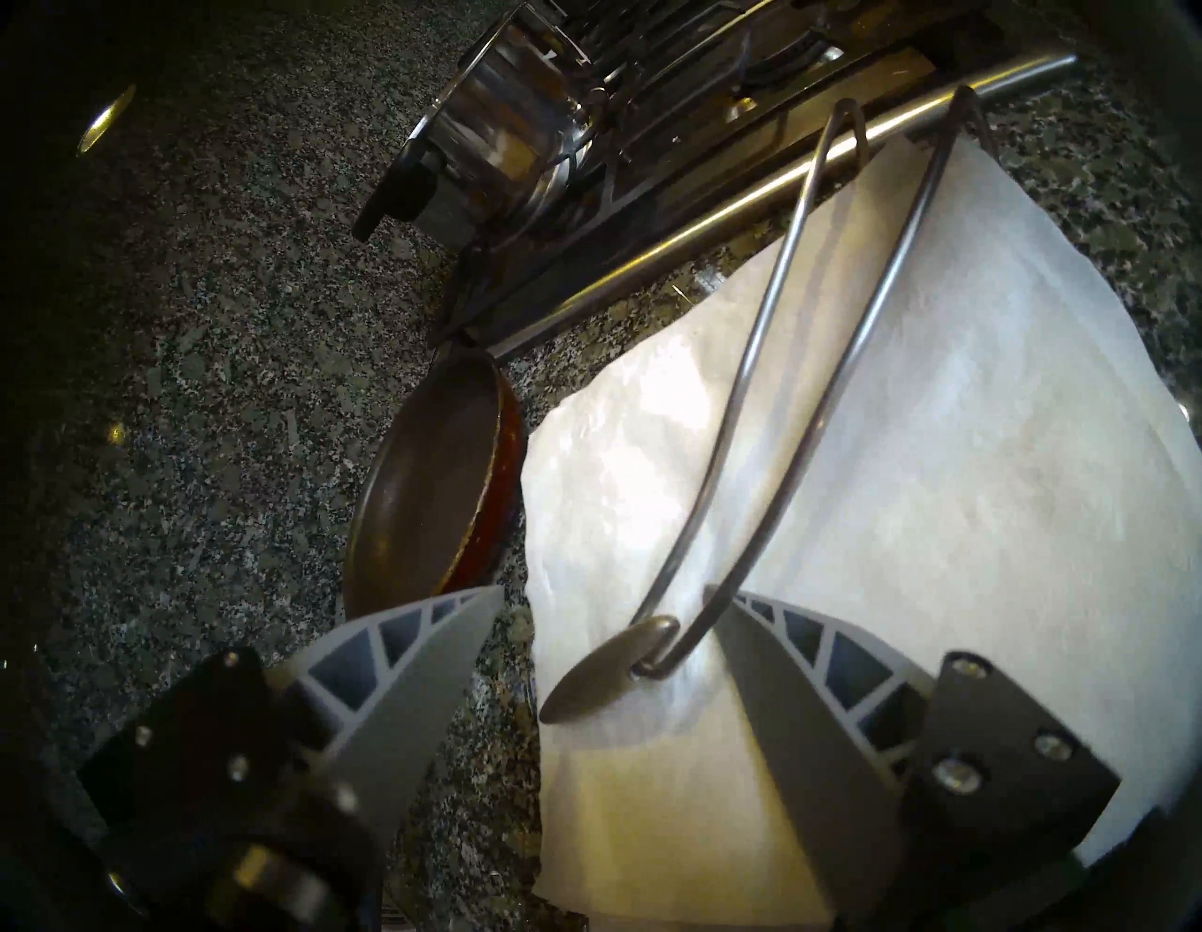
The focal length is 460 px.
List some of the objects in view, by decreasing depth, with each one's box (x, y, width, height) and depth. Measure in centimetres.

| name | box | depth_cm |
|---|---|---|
| brown frying pan | [343, 349, 182, 271] | 33.2 |
| gas stove | [354, 0, 719, 357] | 31.2 |
| stainless steel pot | [353, 2, 237, 246] | 28.5 |
| white parchment paper | [523, 140, 679, 785] | 7.6 |

